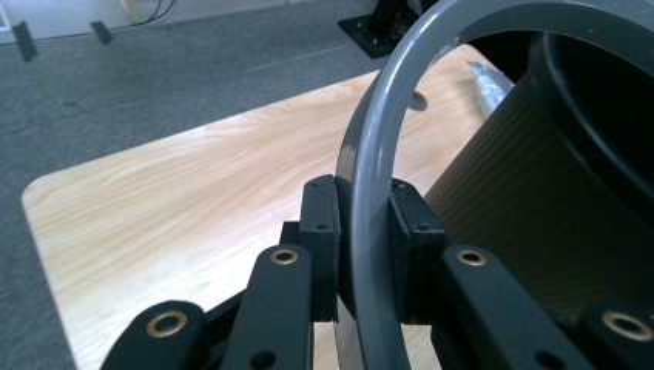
### Going by depth from the camera, is the spot at pixel (x=647, y=258) the nearer one relative to the spot at pixel (x=93, y=77)?
[a] Yes [b] No
[a] Yes

### Is the spot at pixel (x=384, y=181) nearer to the camera than the spot at pixel (x=40, y=124), or the other way round?
[a] the spot at pixel (x=384, y=181) [b] the spot at pixel (x=40, y=124)
[a] the spot at pixel (x=384, y=181)

### How much distance separates the camera from the spot at pixel (x=452, y=178)?
[a] 18.5 cm [b] 34.5 cm
[b] 34.5 cm

### Which is at less depth: the spot at pixel (x=222, y=71) or the spot at pixel (x=16, y=184)?
[a] the spot at pixel (x=16, y=184) [b] the spot at pixel (x=222, y=71)
[a] the spot at pixel (x=16, y=184)

